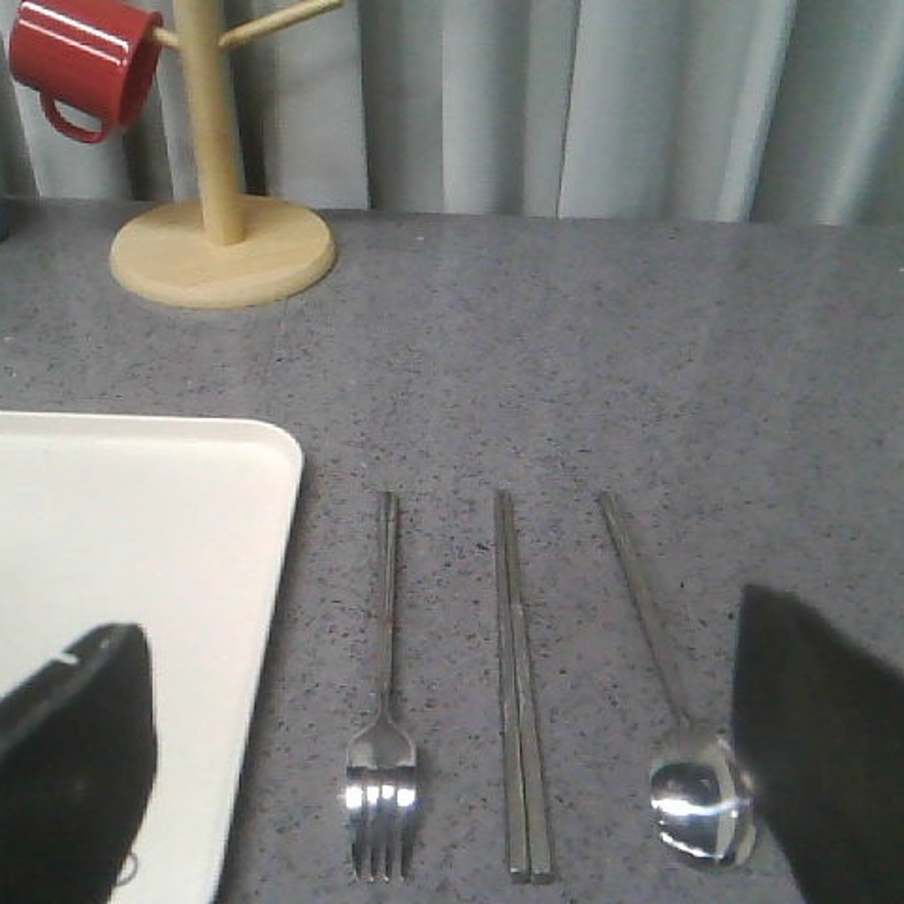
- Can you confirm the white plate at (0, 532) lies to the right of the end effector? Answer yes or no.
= no
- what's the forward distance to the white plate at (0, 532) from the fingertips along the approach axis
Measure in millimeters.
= 275
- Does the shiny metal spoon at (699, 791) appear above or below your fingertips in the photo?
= below
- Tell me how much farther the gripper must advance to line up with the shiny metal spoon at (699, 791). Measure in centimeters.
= 16.5
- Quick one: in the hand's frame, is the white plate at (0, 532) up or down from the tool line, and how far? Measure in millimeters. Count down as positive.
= 118
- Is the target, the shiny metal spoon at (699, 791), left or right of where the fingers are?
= right
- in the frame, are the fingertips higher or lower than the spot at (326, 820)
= higher
